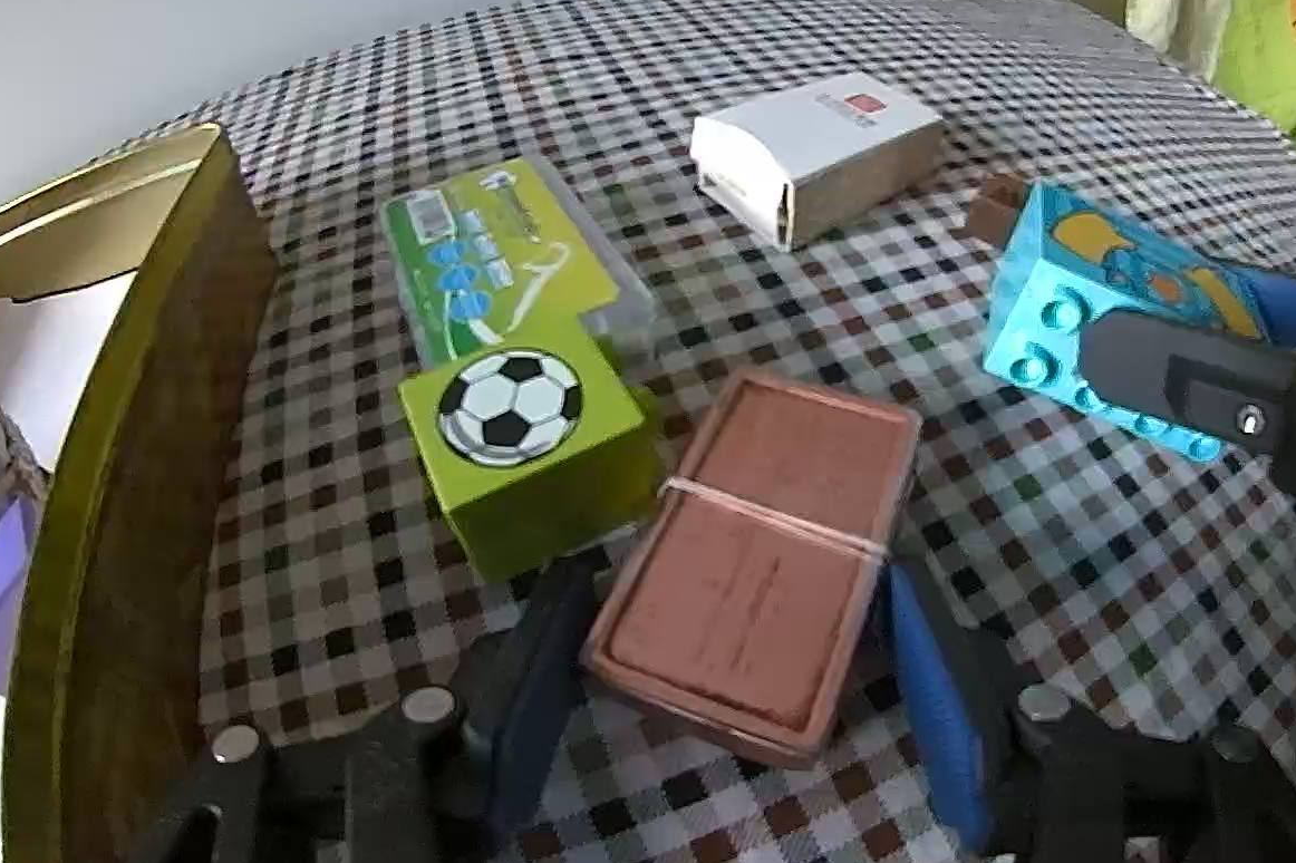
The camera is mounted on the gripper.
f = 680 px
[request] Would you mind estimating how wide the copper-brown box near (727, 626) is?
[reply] approximately 0.039 m
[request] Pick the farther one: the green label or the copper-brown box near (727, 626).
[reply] the green label
